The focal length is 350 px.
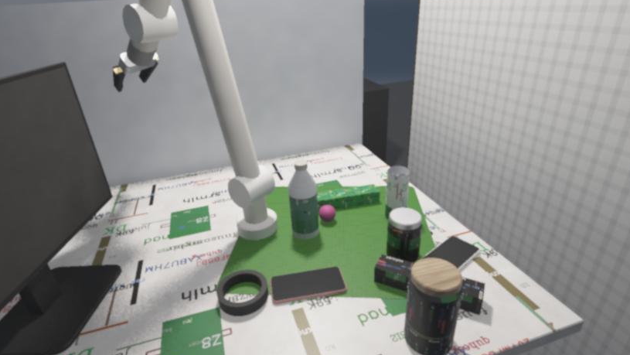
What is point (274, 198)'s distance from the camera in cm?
101.6

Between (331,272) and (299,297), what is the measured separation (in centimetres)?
8.9

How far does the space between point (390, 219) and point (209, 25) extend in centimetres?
52.9

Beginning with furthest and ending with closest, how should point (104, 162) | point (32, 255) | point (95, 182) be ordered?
point (104, 162)
point (95, 182)
point (32, 255)

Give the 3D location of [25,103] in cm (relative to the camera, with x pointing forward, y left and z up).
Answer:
(61.8, 52.2, 13.3)

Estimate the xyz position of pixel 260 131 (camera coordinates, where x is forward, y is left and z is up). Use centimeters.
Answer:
(121.7, 18.9, 16.2)

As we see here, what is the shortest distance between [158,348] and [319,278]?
0.310 meters

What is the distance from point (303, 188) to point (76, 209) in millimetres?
488

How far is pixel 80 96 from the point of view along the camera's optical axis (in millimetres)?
998

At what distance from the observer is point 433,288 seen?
0.495 meters

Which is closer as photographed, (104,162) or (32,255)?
(32,255)

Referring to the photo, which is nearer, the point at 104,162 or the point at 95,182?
the point at 95,182

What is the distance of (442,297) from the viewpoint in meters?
0.497

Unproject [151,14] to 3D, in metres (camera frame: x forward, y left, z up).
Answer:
(0.718, 0.341, 0.339)

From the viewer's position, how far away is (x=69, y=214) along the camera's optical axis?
2.362 feet

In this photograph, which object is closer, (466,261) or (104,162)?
(466,261)

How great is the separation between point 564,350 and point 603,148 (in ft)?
1.803

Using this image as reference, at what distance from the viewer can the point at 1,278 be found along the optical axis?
0.557 m

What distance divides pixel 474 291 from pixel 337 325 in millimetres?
246

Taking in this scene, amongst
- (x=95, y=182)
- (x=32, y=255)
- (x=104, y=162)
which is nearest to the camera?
(x=32, y=255)

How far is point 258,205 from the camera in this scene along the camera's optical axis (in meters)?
0.823

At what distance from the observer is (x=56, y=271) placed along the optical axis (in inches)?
29.98

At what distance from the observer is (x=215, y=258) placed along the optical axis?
2.594ft
